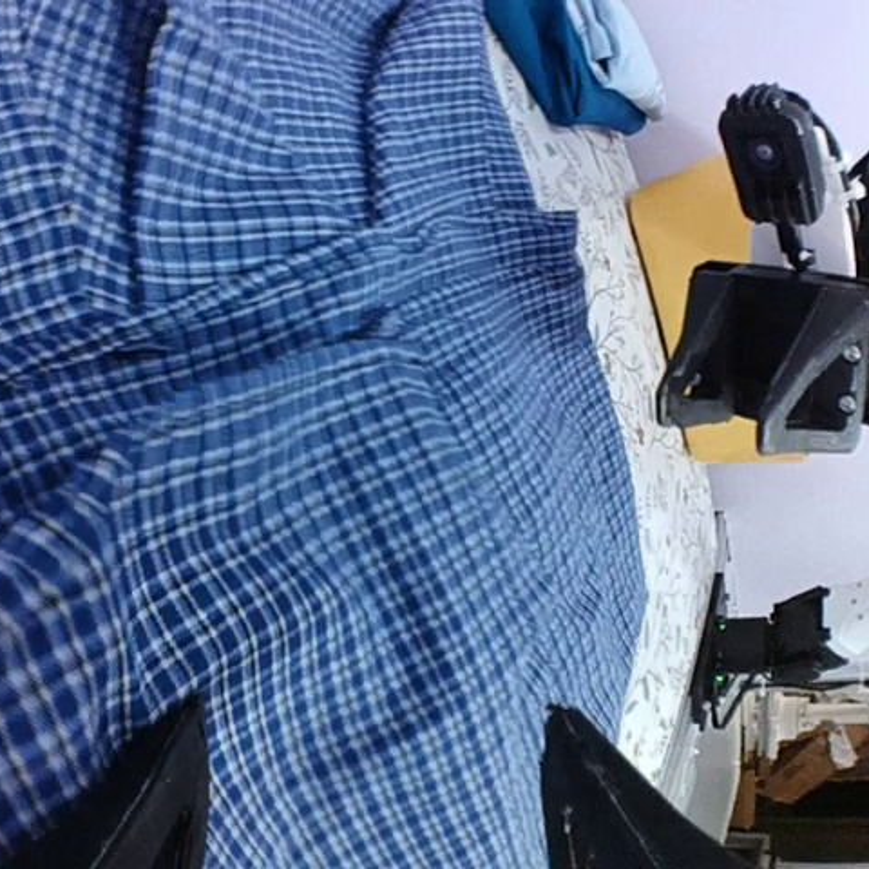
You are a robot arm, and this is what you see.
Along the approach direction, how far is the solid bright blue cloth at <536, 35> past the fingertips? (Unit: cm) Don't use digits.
Thirty-five centimetres
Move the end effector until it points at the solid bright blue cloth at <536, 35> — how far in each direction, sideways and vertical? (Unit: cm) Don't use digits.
Right ten centimetres / up seventeen centimetres
